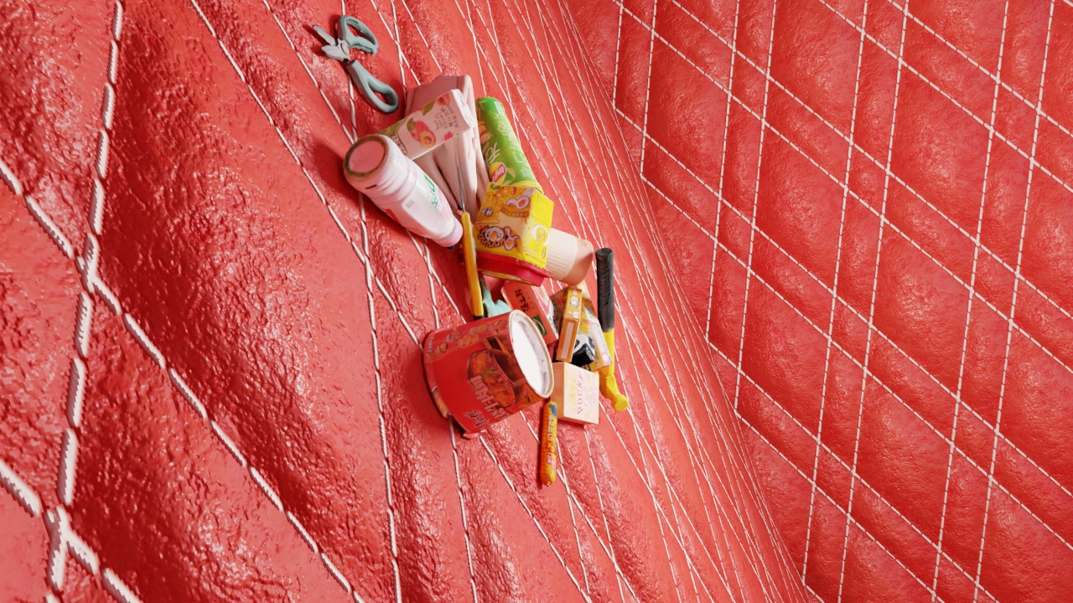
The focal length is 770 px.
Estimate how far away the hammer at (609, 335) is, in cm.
134.4
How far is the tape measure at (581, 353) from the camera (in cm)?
128.3
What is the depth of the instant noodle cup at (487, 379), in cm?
90.1
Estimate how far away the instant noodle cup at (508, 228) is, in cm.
108.0
